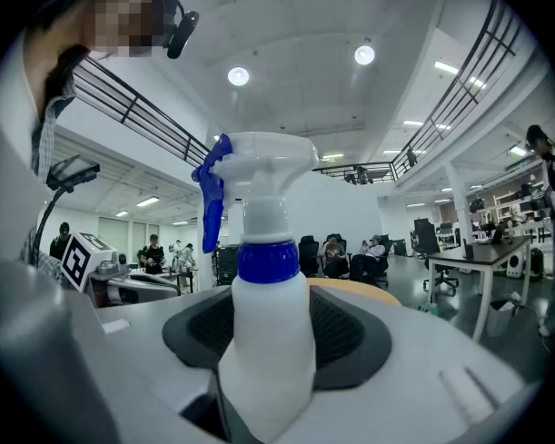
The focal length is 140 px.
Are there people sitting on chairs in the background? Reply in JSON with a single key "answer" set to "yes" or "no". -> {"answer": "yes"}
How far off is the spot at pixel x=303, y=105 from whoever took this picture in m? -> 3.29 m
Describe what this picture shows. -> A spray bottle stands between the dark jaws of a gripper in a large, bright workspace with desks, people and an upper level with railings.
Work out whether the spot at pixel x=261, y=108 or the bottle located at x=265, y=328 is the more distant one. -> The spot at pixel x=261, y=108
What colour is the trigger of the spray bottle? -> The trigger is blue.
How far from the camera would you say the spot at pixel x=314, y=192 is in m? -> 2.83 m
